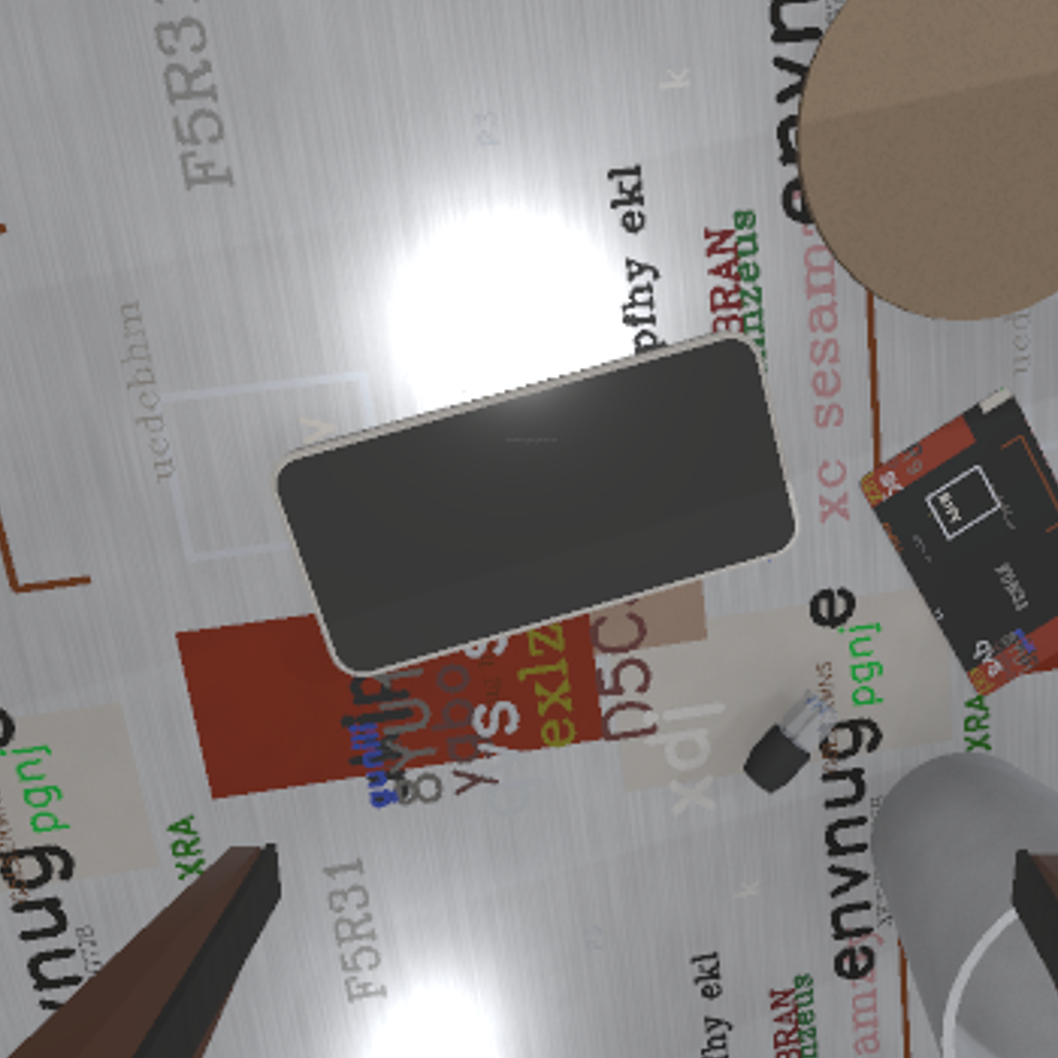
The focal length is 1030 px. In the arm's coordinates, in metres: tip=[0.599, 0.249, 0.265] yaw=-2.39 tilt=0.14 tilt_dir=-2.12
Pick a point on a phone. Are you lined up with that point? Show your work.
Phone: at (539, 503)
Where the gripper would land: (549, 469)
Gap right in the image: about -0.003 m
Gap up in the image: about -0.011 m
Image right, in the arm's axes = (cos(yaw), sin(yaw)) = (cos(-2.39), sin(-2.39)) = (-0.731, -0.683)
Image up, in the arm's axes = (-sin(yaw), cos(yaw)) = (0.683, -0.731)
Move = gap right * image right + gap up * image up = -0.003 * (-0.731, -0.683) + (-0.011) * (0.683, -0.731) = (-0.005, 0.010) m
Target = tip + move = (0.599, 0.249) + (-0.005, 0.010) = (0.594, 0.259) m
Distance to move = sqrt((-0.005)^2 + 0.010^2) = 0.011 m
Lined up (within 0.02 m)? 0.011 < 0.02, so yes
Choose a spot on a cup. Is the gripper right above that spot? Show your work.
Cup: at (1011, 999)
Where the gripper would land: (549, 469)
Gap right in the image: about 0.134 m
Gap up in the image: about -0.161 m
Image right, in the arm's axes = (cos(yaw), sin(yaw)) = (cos(-2.39), sin(-2.39)) = (-0.731, -0.683)
Image up, in the arm's axes = (-sin(yaw), cos(yaw)) = (0.683, -0.731)
Move = gap right * image right + gap up * image up = 0.134 * (-0.731, -0.683) + (-0.161) * (0.683, -0.731) = (-0.208, 0.026) m
Target = tip + move = (0.599, 0.249) + (-0.208, 0.026) = (0.391, 0.275) m
Distance to move = sqrt((-0.208)^2 + 0.026^2) = 0.210 m
Lined up (within 0.02 m)? 0.210 >= 0.02, so no
